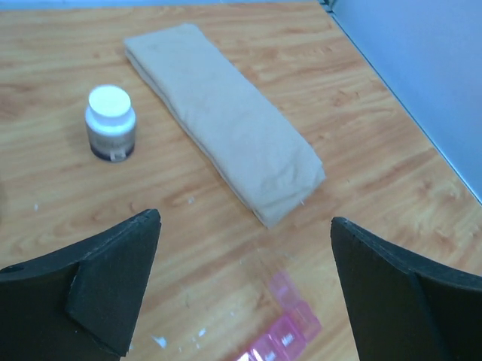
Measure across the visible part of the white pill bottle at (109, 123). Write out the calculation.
Actual size ~ 4.8 cm
Edge pixels: (86, 123), (135, 123)
Size in the image = 135 - 86 = 49 px
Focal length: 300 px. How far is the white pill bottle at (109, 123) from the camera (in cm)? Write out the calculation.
Depth = focal length * actual size / size in the image = 300 * 4.8 / 49 = 29.4 cm
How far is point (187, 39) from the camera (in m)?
0.463
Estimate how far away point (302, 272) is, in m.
0.380
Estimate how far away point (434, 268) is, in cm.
8.3
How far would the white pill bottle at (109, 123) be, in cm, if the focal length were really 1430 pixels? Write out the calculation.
Depth = focal length * actual size / size in the image = 1430 * 4.8 / 49 = 140.1 cm
